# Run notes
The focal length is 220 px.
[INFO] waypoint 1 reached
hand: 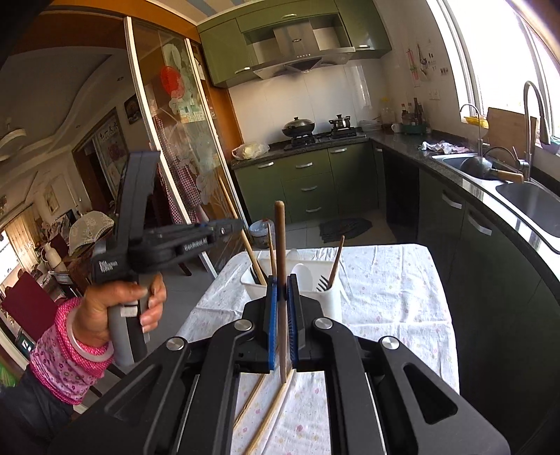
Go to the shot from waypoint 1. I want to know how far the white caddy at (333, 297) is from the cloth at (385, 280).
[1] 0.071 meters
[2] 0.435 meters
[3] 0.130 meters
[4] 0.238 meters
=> 4
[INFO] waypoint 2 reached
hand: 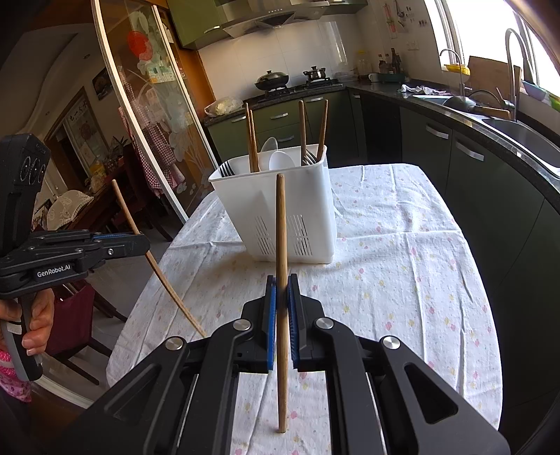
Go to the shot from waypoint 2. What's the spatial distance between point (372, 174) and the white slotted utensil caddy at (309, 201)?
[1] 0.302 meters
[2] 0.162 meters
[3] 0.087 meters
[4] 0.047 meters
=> 1
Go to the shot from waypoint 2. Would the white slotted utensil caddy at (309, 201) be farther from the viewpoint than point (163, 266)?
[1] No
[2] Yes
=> 1
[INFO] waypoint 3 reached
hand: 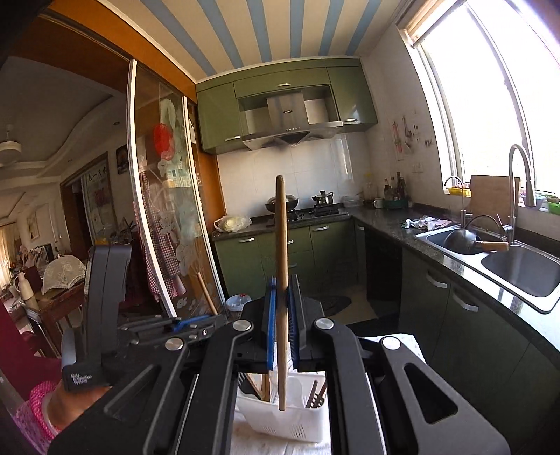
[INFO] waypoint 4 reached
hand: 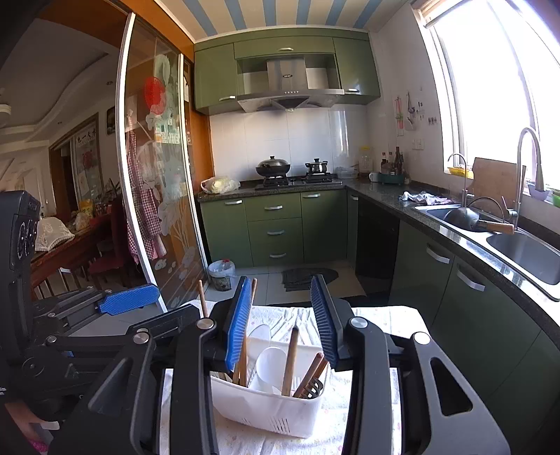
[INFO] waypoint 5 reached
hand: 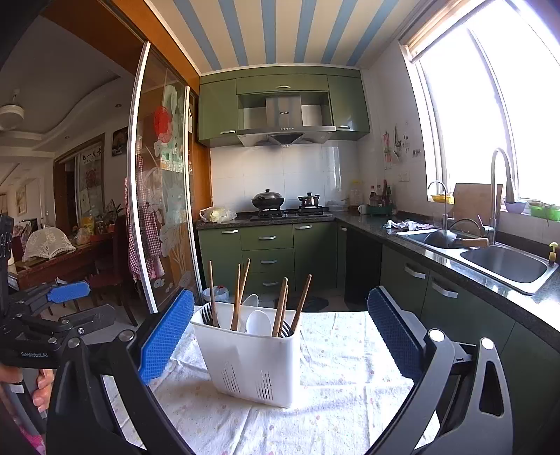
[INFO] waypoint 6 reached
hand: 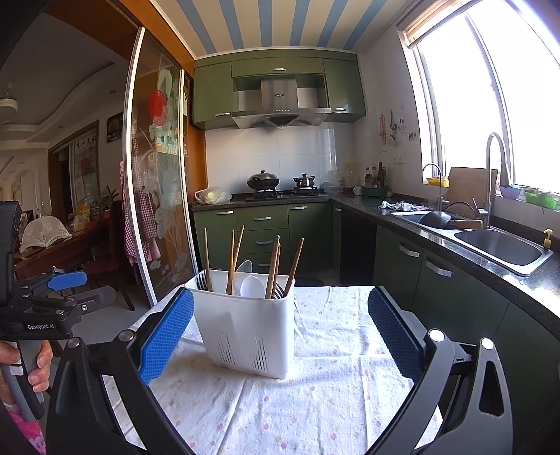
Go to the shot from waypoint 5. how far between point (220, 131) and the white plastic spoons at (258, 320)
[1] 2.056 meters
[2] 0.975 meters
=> 1
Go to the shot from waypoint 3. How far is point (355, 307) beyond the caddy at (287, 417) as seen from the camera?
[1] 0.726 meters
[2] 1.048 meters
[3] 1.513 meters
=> 3
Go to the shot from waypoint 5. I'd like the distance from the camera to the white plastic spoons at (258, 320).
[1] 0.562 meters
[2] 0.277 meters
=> 2
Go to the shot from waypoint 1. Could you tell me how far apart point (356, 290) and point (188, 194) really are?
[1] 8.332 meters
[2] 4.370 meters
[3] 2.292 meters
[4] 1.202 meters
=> 4
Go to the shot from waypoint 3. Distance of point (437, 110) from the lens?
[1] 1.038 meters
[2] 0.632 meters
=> 1
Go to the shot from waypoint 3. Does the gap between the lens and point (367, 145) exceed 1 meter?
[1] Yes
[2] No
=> 1
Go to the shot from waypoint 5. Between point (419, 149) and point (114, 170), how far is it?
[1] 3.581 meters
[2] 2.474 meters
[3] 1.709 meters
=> 1
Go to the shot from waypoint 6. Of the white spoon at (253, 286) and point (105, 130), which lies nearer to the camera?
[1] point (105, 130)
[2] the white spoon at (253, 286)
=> 2
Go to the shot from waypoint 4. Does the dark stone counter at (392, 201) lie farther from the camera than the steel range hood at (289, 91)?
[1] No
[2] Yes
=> 1
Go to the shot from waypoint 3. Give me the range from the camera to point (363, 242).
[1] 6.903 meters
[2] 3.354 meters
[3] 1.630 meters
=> 3
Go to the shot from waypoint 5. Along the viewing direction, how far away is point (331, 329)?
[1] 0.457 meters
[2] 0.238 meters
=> 1
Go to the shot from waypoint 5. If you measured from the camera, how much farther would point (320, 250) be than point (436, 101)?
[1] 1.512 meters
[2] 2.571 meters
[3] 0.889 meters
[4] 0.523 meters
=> 3
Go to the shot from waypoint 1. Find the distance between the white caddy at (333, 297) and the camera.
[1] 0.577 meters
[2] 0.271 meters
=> 2
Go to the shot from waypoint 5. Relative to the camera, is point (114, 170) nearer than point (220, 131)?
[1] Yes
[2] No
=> 2
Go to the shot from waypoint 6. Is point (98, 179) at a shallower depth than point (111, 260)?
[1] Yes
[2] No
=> 2
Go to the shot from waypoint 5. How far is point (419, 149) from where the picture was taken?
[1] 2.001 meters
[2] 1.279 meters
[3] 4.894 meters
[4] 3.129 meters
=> 2
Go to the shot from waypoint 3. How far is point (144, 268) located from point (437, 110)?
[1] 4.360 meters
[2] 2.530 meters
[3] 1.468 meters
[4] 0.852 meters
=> 2
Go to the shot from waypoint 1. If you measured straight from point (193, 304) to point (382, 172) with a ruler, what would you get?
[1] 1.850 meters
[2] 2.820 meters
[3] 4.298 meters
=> 1
